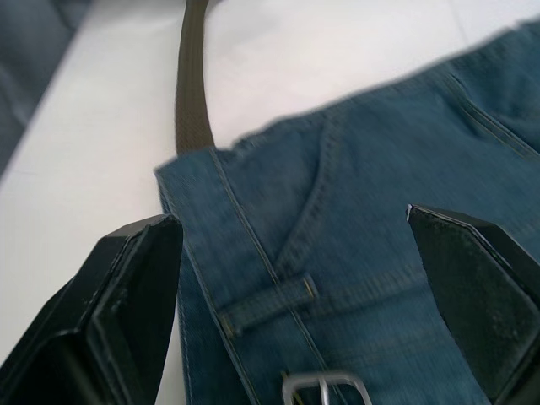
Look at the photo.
**Question:** How far away does the surface at (283,168) sit from the point where this was shot?
**Answer:** Roughly 23.9 cm.

**Question:** Check whether the distance from the camera to the surface at (389,180) exceeds 20 cm.
**Answer:** Yes.

**Question:** What depth does the camera see the surface at (485,383) at?
**Answer:** Roughly 6.8 cm.

**Question:** Is it more than 40 cm from the camera to the surface at (469,56)?
**Answer:** No.

**Question:** What depth does the camera see the surface at (172,132) at?
**Answer:** Roughly 28.1 cm.

